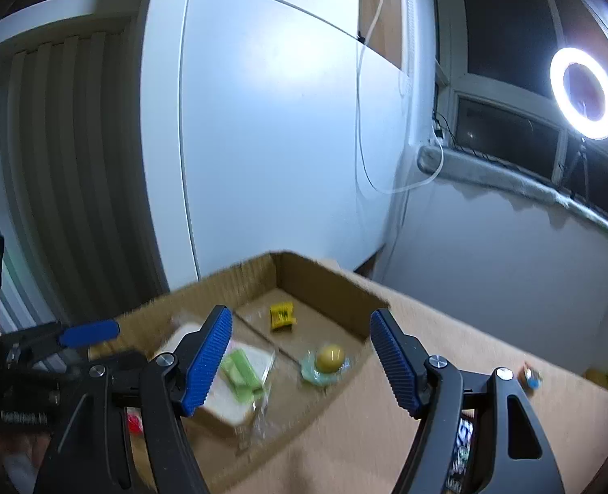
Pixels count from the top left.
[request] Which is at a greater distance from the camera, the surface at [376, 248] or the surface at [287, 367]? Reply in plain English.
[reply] the surface at [376, 248]
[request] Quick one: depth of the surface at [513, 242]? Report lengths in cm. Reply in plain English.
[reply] About 50.7cm from the camera.
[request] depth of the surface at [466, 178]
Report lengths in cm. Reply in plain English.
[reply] 55.5cm from the camera.
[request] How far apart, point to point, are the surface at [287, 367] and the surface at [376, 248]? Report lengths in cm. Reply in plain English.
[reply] I'd say 56.5cm.
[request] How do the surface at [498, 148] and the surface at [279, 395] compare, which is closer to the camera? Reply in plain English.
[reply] The nearer one is the surface at [279, 395].
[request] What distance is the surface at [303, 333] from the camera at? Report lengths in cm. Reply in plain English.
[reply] 27.3cm.
